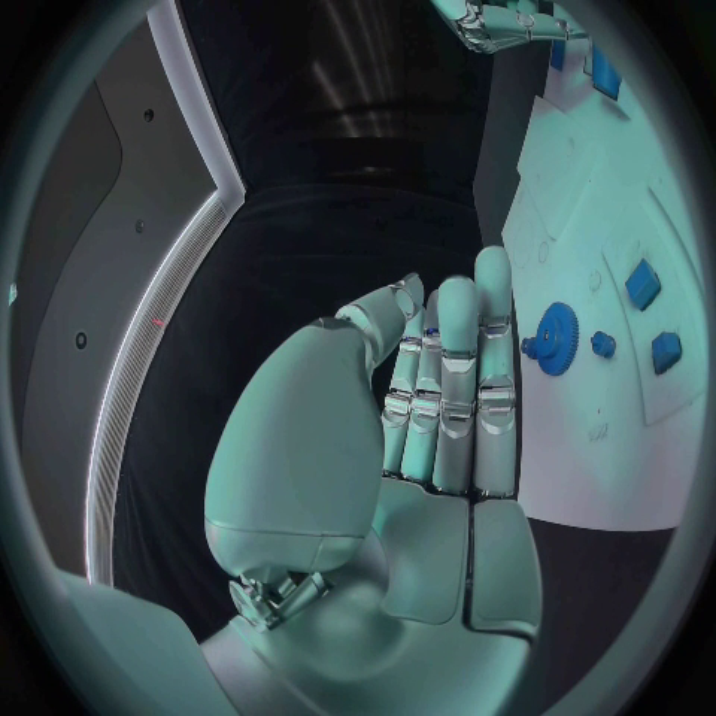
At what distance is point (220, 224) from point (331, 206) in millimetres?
804

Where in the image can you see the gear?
[558,327]

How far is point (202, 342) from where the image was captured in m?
0.803

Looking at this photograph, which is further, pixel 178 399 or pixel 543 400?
pixel 178 399

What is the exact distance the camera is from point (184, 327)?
33.25 inches

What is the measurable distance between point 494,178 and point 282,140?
1.104m

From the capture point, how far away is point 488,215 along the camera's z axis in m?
0.383

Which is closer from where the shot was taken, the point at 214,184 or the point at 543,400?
the point at 543,400

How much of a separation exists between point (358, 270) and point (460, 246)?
1.546ft

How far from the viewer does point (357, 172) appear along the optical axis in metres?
0.962

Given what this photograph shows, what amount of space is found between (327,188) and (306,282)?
56.8 centimetres

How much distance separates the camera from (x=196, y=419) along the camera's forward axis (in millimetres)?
695

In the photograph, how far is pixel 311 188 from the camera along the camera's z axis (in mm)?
1039

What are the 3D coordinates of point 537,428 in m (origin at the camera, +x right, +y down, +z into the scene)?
(0.211, 0.065, 0.184)

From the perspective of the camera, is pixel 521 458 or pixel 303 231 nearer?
pixel 521 458

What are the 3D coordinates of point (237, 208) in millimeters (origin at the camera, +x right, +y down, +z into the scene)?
(-864, -860, 1128)

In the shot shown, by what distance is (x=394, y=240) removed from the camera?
2.790 ft

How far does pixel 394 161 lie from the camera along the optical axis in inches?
34.57
